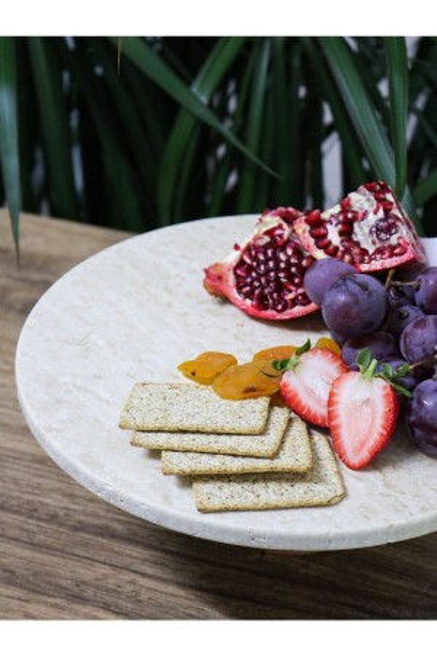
> Say the depth of the rectangular cracker @ (222, 440). Roughly is fine. Say it as you would aloud.
sixty-four centimetres
> What's the camera depth reading for the stack of cracker @ (233, 448)? Roughly is fine. Say it as you would aloud.
sixty-three centimetres
> Distance from camera to the whole strawberry @ (361, 413): does it exceed 100 centimetres?
no
> Need the farther of the spot at pixel (373, 226) and the spot at pixel (310, 518) from the camera.
the spot at pixel (373, 226)
> Is it the purple grape @ (354, 305) or the spot at pixel (248, 276) that's closer to the camera?
the purple grape @ (354, 305)
